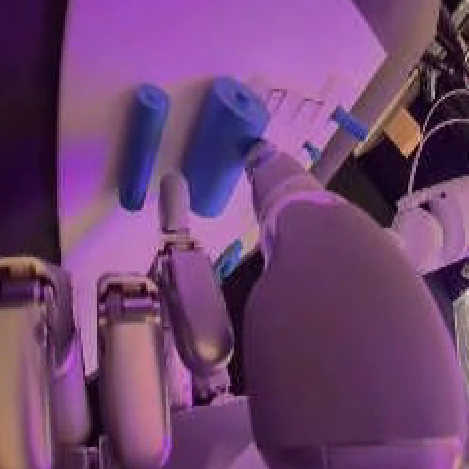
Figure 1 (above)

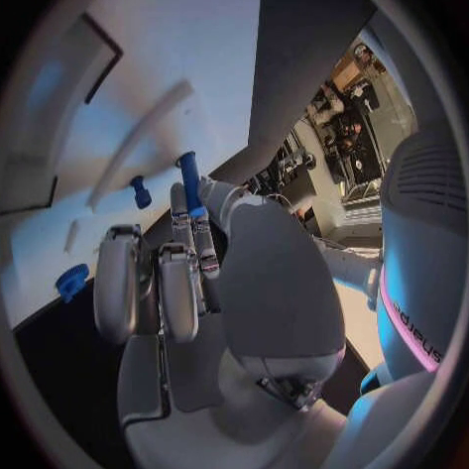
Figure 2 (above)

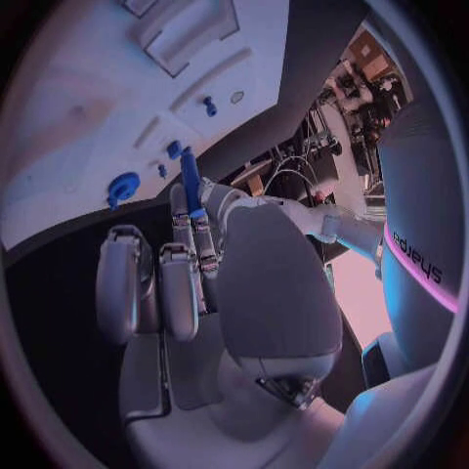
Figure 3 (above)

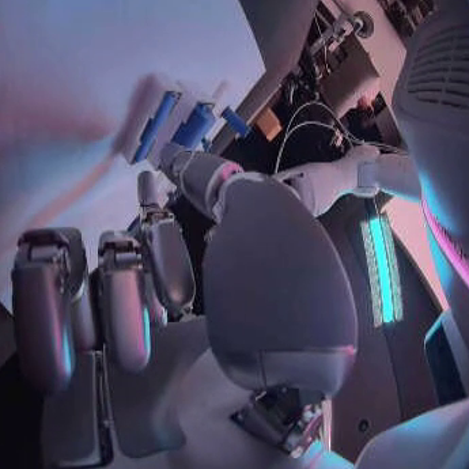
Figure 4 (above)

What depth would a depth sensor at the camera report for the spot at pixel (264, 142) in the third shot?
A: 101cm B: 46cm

B

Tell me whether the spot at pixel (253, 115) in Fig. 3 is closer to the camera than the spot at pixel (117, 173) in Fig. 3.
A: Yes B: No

B

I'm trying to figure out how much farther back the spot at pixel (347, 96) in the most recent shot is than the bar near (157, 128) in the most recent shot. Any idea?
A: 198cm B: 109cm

B

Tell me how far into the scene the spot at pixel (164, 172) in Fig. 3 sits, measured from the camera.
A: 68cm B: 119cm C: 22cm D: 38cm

C

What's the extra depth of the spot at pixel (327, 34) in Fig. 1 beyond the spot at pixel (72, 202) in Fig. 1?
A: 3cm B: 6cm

B

